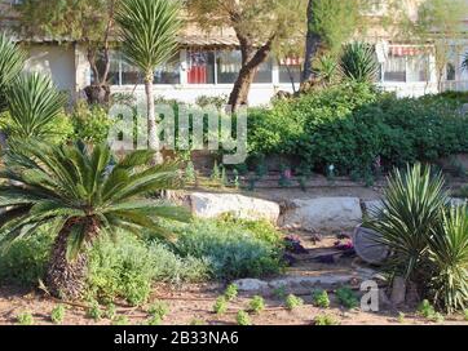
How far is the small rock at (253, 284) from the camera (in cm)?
878.1
